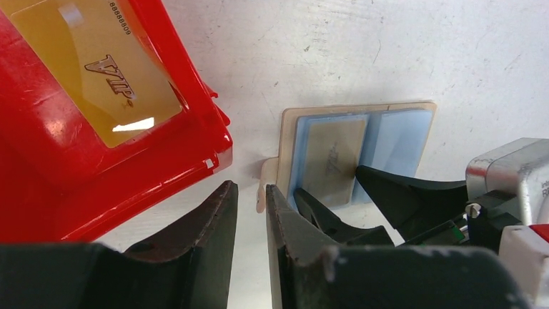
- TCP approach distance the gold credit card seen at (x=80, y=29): 76 millimetres
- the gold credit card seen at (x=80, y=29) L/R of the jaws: left
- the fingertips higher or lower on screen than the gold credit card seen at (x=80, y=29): lower
